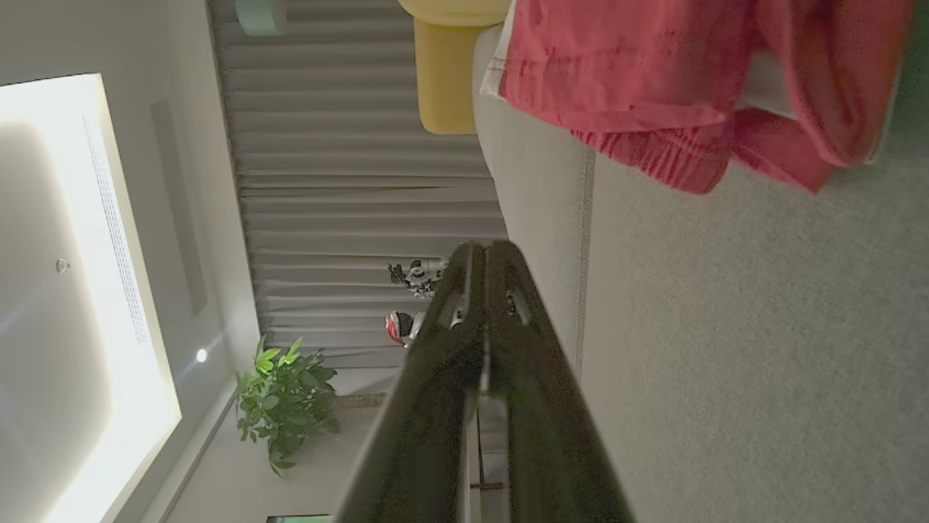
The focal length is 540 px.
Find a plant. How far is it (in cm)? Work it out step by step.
Location: (283, 393)
Opposite edges: (242, 431), (324, 365)
Size in the image = sqrt((324 - 242)^2 + (431 - 365)^2) = 105 px
True size ≈ 70.8 cm
Depth = focal length * true size / size in the image = 540 * 70.8 / 105 = 364.1 cm
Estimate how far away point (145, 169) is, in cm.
334.3
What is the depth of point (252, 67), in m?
3.734
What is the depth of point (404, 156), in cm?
397.7
